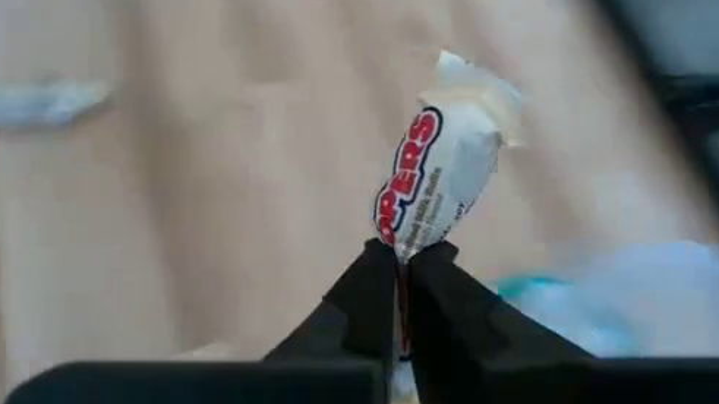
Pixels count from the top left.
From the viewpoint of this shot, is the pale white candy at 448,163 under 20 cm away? yes
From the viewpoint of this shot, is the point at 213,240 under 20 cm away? no
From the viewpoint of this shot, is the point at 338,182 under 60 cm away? yes
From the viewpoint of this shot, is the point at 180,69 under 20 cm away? no
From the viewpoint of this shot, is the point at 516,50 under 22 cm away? no
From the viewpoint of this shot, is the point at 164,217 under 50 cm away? yes
